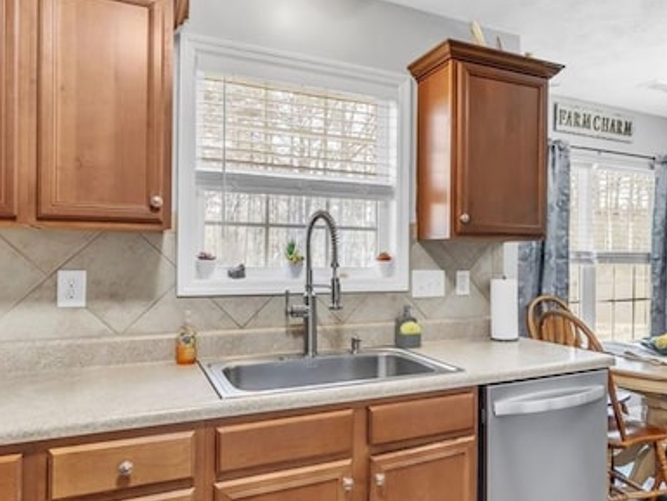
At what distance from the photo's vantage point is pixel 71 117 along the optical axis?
1670 millimetres

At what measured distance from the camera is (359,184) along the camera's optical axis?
2.44m

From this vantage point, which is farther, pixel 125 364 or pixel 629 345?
pixel 629 345

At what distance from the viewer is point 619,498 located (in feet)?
8.11

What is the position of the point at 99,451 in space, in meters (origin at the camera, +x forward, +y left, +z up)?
(1.37, 0.57, -0.50)

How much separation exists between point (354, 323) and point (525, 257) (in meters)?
1.70

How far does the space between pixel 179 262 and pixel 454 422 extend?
118 centimetres

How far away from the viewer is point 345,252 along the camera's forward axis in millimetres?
2462

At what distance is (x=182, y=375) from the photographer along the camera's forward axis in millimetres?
1816

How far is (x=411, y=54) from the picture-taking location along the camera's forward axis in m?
2.50

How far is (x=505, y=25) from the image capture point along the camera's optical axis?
2659mm

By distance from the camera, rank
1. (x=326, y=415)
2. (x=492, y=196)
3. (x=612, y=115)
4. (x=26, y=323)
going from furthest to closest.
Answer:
(x=612, y=115) > (x=492, y=196) > (x=26, y=323) > (x=326, y=415)

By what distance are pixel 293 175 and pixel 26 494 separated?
1.47m

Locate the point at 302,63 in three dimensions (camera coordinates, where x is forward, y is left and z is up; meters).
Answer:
(2.30, 0.12, 0.79)

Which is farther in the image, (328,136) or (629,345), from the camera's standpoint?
(629,345)

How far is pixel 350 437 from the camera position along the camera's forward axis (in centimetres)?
162

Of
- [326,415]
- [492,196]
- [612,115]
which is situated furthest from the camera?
[612,115]

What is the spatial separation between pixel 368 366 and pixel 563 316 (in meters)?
1.17

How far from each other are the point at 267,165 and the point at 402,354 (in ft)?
3.19

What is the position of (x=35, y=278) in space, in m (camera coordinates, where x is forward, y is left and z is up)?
(1.91, 1.00, -0.10)

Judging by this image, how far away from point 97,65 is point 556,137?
10.2ft

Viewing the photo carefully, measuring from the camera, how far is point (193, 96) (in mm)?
2124
